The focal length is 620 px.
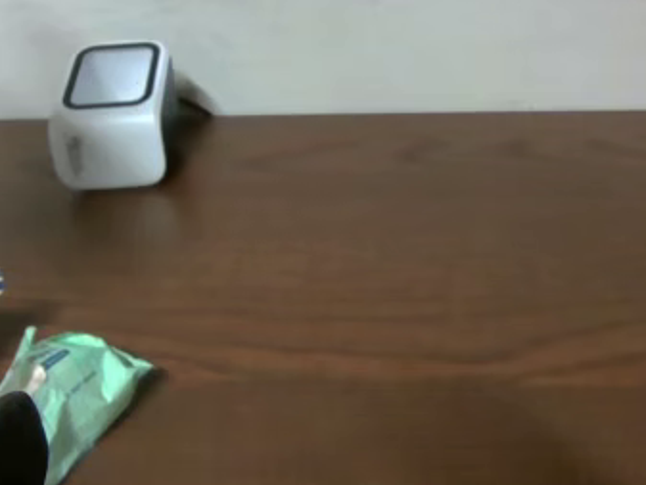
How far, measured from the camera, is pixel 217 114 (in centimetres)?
61.4

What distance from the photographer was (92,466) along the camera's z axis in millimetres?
289

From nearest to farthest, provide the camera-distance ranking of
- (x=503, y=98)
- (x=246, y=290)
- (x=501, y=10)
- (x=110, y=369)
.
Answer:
1. (x=110, y=369)
2. (x=246, y=290)
3. (x=501, y=10)
4. (x=503, y=98)

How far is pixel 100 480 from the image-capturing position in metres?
0.283

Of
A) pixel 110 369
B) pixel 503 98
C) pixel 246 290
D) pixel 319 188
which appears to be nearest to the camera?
pixel 110 369

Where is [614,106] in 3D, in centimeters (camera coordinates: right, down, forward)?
(27.1, -12.7, 56.1)

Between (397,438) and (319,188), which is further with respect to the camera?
(319,188)

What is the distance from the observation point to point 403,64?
0.562 meters

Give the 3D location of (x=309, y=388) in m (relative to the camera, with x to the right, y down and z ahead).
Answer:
(-0.006, 0.073, 0.318)

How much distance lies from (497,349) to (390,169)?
0.212 meters

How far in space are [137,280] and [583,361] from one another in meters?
0.270

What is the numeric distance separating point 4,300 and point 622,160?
46.2 centimetres

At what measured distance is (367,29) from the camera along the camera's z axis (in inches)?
21.61

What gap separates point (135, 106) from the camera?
18.72 inches

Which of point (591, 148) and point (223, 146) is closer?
point (591, 148)

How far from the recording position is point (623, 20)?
51.6 centimetres

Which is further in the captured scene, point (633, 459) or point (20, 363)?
point (20, 363)

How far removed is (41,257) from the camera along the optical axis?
1.420 ft

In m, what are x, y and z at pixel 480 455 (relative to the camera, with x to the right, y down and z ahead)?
(0.070, 0.095, 0.279)

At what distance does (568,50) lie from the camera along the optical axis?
537 millimetres

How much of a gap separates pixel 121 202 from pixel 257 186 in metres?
0.106

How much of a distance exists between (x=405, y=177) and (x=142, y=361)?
256 millimetres

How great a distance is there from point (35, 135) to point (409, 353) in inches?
17.85
